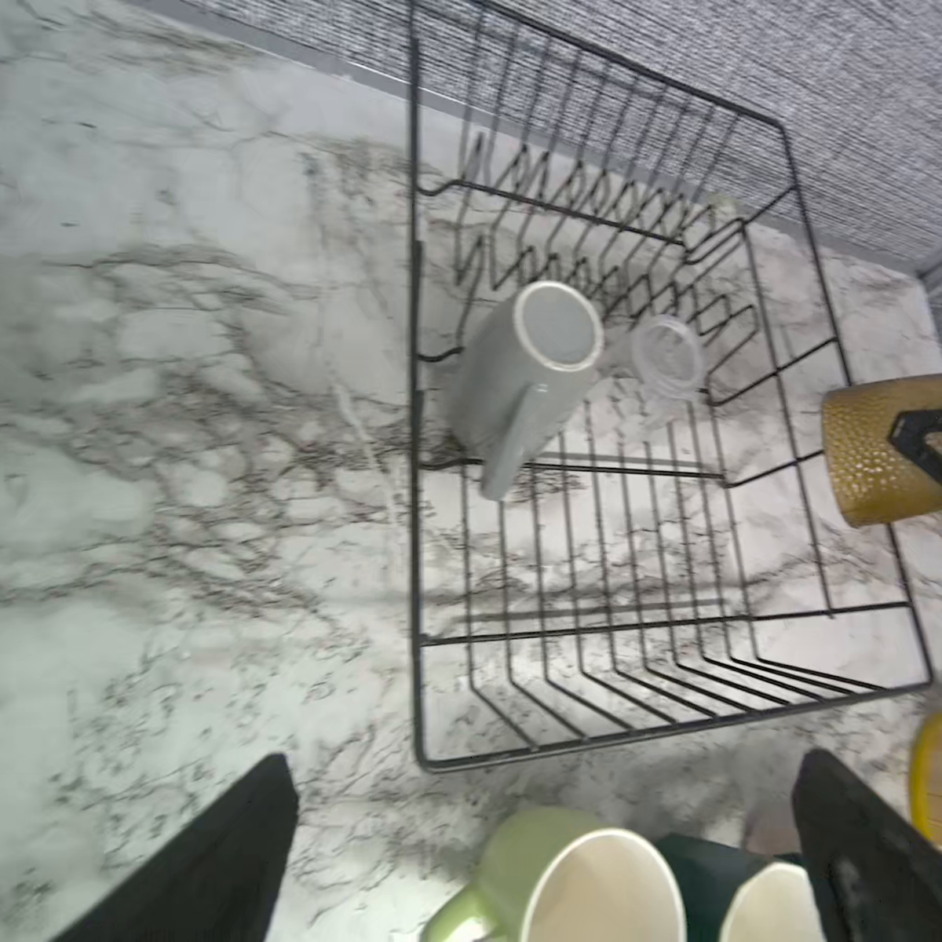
Q1. What distance along the pointing axis separates the jaws from the pale yellow-green mug, in centimetres? No need to be exact. Format: JSON
A1. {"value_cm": 11}

Q2. Please give the horizontal and the vertical move that line up the jaws with the pale yellow-green mug. (Unit: centimetres) No need to be exact. Format: JSON Positive means right and up.
A2. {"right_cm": 2, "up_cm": -23}

Q3. If you want to line up with the rack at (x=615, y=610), is it a left or a right move? Format: JSON
A3. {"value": "right"}

Q4. Quick check: fingertips to the rack, along the approach axis, how far, in centimetres? No need to be exact. Format: JSON
A4. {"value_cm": 24}

